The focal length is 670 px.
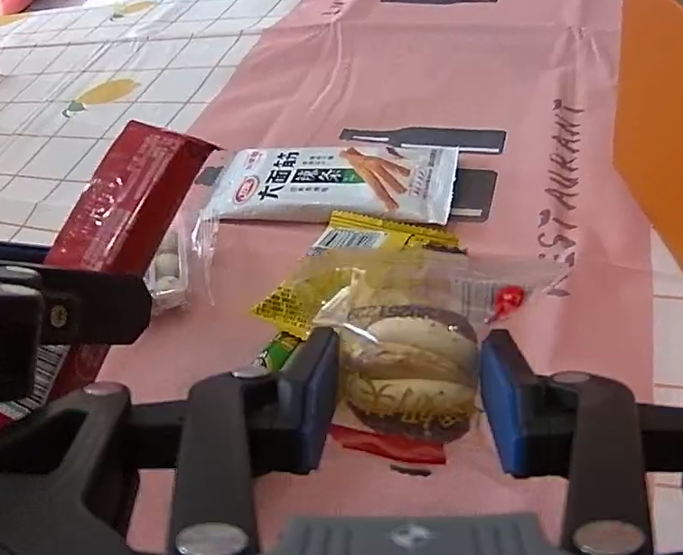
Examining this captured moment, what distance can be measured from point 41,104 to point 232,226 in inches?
11.13

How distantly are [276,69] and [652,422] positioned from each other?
0.455 meters

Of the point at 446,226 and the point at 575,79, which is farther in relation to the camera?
the point at 575,79

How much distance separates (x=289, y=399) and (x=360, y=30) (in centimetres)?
45.8

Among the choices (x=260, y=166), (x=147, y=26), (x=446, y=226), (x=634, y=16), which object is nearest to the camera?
(x=634, y=16)

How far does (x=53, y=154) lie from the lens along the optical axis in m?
0.467

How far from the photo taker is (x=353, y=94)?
1.471 ft

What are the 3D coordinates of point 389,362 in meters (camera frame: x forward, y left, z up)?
(0.134, -0.009, -0.017)

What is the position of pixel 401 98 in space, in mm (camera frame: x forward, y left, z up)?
(437, -39, 118)

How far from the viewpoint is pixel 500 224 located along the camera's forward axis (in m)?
0.335

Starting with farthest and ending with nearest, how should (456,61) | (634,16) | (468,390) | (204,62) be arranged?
(204,62)
(456,61)
(634,16)
(468,390)

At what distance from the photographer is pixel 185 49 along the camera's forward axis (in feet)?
1.805

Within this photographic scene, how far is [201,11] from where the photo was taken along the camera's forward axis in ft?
2.017

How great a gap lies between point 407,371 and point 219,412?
0.053 meters

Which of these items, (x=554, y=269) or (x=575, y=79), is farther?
(x=575, y=79)

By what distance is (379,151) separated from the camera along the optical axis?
381 millimetres

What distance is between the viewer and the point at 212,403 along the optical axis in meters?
0.091

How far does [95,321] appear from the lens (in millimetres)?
135

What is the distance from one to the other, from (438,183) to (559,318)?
10.7cm

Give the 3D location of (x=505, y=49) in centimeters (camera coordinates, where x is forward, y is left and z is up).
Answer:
(45.0, -11.5, 16.0)

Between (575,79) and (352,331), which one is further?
(575,79)

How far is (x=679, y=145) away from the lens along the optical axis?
0.868 ft

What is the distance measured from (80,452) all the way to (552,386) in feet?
0.223
